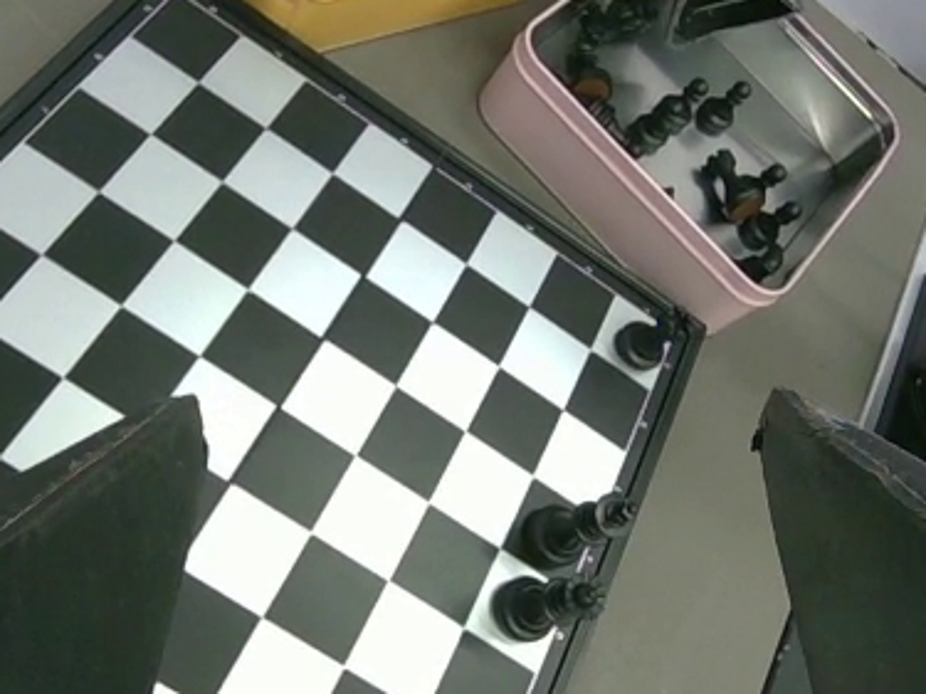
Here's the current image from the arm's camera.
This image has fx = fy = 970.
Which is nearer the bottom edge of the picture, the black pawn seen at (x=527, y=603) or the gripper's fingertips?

The black pawn seen at (x=527, y=603)

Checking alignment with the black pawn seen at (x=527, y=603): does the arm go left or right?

Right

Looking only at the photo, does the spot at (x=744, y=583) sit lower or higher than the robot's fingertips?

Lower

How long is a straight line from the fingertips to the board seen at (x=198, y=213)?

Around 28.1 cm

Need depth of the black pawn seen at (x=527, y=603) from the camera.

Around 37.7 cm

